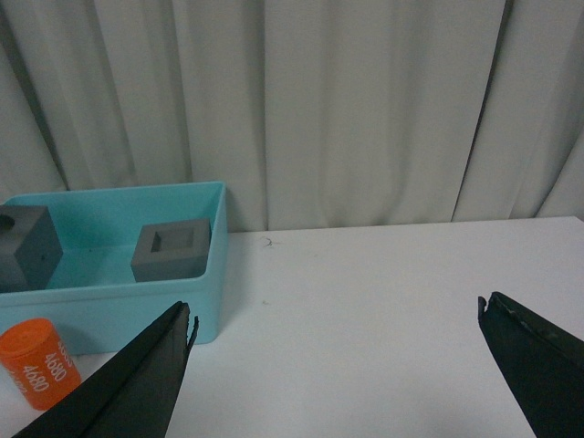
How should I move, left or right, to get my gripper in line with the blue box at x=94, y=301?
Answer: left
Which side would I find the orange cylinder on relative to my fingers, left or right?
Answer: left
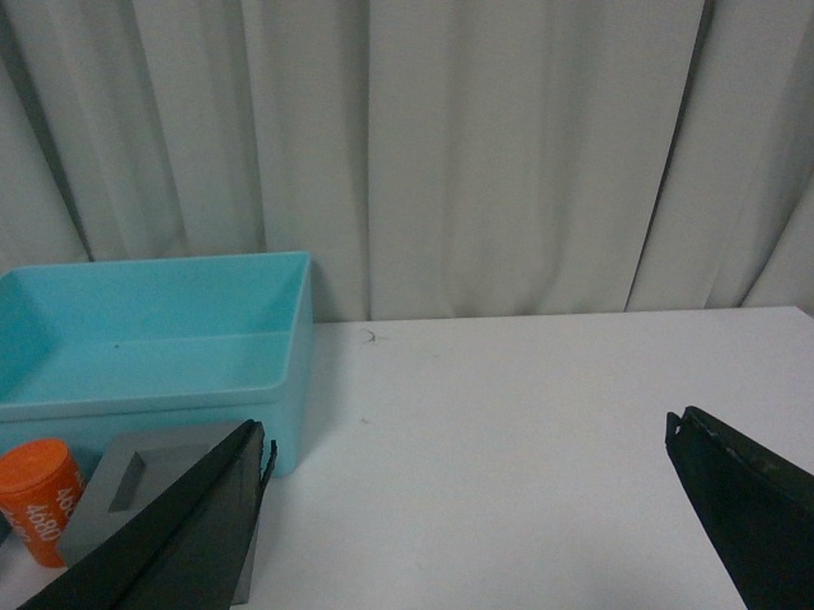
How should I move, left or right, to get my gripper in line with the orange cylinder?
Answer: left
